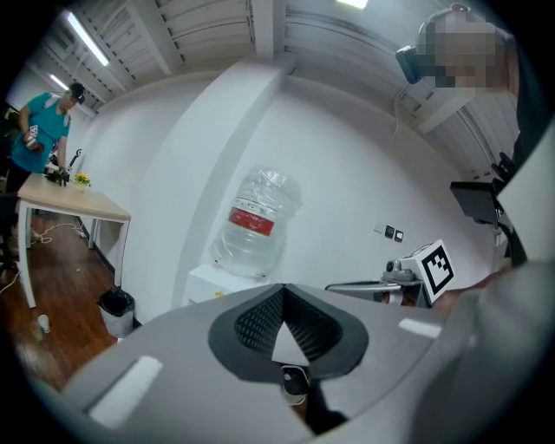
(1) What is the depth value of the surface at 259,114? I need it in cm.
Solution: 85.1 cm
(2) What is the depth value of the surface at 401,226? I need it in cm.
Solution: 90.3 cm
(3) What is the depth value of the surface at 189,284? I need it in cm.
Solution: 39.0 cm
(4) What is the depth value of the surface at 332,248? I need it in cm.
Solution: 85.0 cm
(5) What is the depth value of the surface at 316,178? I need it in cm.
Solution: 89.7 cm
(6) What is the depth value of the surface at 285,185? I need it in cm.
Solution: 49.0 cm
